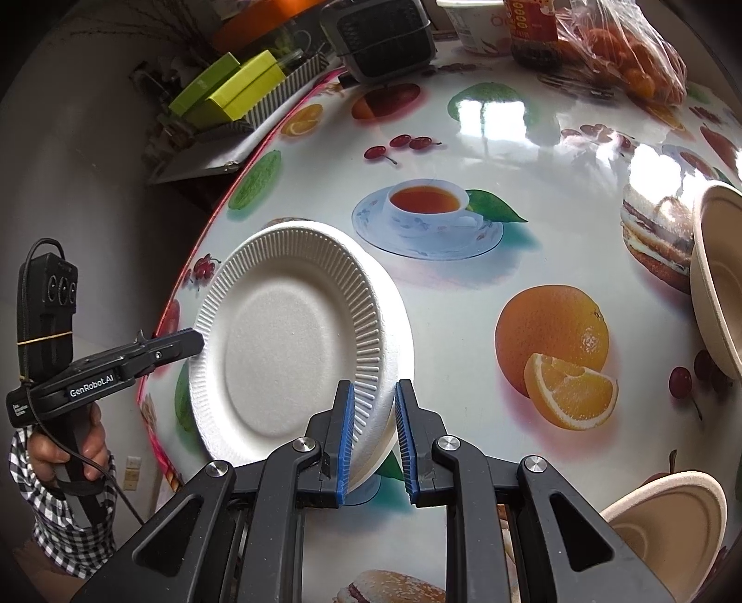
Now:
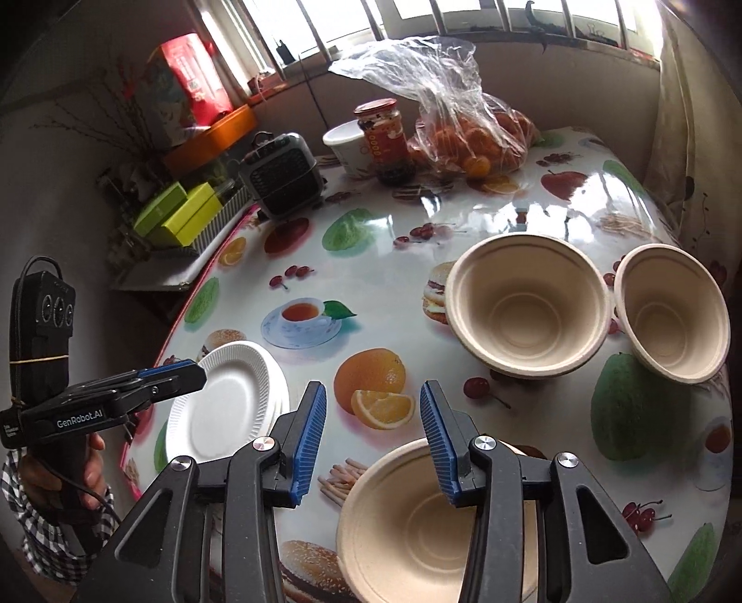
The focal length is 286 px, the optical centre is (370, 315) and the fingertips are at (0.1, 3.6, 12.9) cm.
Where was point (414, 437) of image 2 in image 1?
[608, 450]
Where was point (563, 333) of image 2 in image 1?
out of view
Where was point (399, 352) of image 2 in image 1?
[599, 301]
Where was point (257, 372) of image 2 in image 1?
[341, 294]
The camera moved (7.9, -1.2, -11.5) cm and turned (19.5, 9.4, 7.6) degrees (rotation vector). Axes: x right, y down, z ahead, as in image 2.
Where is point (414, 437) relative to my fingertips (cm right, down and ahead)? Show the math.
In image 1: (608, 450)
Lens distortion: too large to triangulate
Depth: about 20.3 cm
Right of the camera: about 3.4 cm
Down from the camera: about 9.3 cm
Offset = (right, down, depth) - fingertips = (3.4, 9.3, 20.3) - (0.1, 3.6, 12.9) = (3.3, 5.7, 7.4) cm
Between the fingers? no
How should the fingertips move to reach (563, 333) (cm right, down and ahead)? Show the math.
In image 1: out of view, so can't triangulate
Depth: about 19.7 cm
Right of the camera: about 16.0 cm
Down from the camera: about 1.5 cm
Offset = (right, down, depth) - fingertips = (16.0, 1.5, 19.7) - (0.1, 3.6, 12.9) = (15.9, -2.1, 6.8) cm
Between the fingers? no
